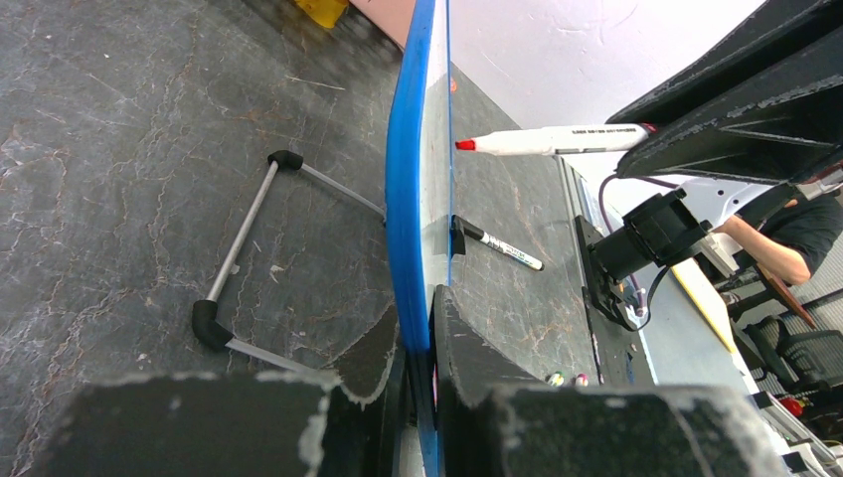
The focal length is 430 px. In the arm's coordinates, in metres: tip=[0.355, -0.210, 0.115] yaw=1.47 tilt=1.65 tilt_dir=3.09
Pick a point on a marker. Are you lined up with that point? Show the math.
Marker: at (475, 233)
Going straight down, the gripper lands at: (290, 405)
Gap right in the image: about 0.147 m
Gap up in the image: about 0.213 m
Image right, in the arm's axes = (cos(yaw), sin(yaw)) = (cos(1.47), sin(1.47)) = (0.101, 0.995)
Image up, in the arm's axes = (-sin(yaw), cos(yaw)) = (-0.995, 0.101)
Move = gap right * image right + gap up * image up = 0.147 * (0.101, 0.995) + 0.213 * (-0.995, 0.101) = (-0.197, 0.168) m
Target = tip + move = (0.355, -0.210) + (-0.197, 0.168) = (0.158, -0.042) m
Length of the move = sqrt((-0.197)^2 + 0.168^2) = 0.259 m
Lined up (within 0.02 m)? 0.259 >= 0.02, so no
